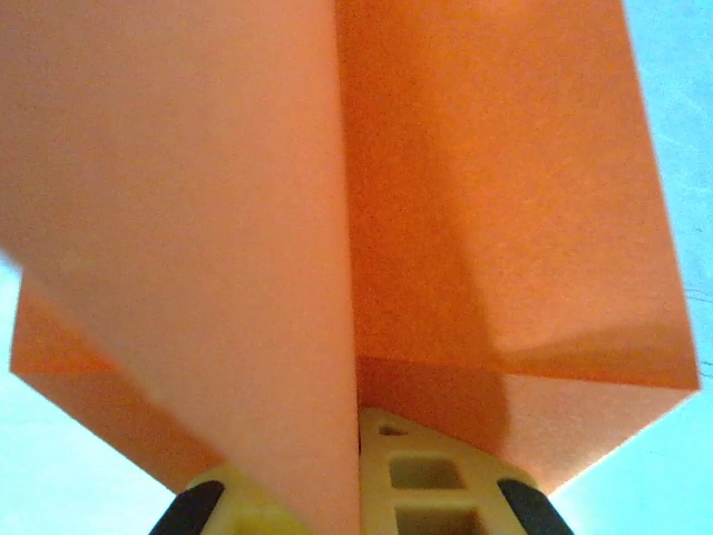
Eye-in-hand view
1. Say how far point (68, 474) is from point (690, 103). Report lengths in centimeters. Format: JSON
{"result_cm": 30.0}
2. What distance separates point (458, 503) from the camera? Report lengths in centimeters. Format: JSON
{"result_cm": 5.9}
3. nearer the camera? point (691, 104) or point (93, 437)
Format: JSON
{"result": "point (691, 104)"}
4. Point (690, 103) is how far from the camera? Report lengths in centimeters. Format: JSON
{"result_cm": 12.2}
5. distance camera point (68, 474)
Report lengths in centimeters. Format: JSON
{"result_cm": 22.1}
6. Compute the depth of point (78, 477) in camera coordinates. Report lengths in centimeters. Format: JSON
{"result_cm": 22.0}
